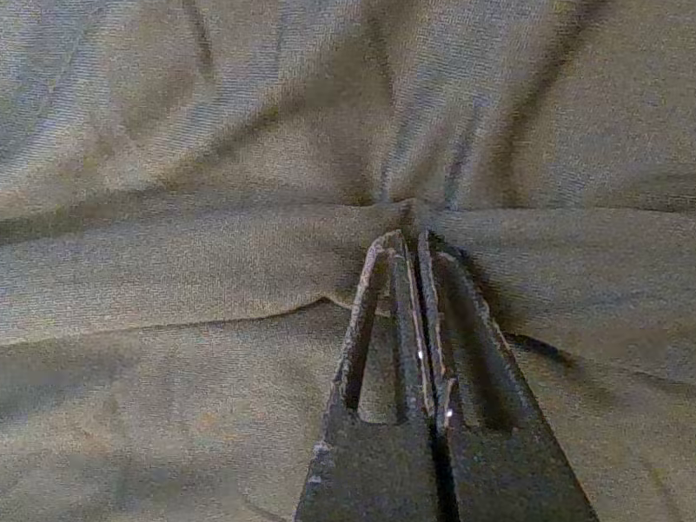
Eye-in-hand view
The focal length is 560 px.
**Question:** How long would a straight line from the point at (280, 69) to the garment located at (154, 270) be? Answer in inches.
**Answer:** Estimated: 2.1 inches.

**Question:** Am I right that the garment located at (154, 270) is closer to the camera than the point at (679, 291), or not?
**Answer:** No.

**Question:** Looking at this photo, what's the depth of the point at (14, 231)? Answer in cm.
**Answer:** Maybe 14.5 centimeters.

